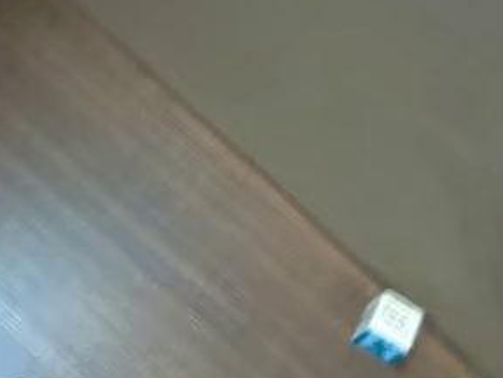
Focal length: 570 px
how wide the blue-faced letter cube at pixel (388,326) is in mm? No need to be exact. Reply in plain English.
Edge to edge, the blue-faced letter cube at pixel (388,326) spans 37 millimeters.
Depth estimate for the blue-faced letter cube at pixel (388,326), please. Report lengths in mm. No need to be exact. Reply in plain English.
Relative to the camera, the blue-faced letter cube at pixel (388,326) sits at a depth of 367 millimeters.
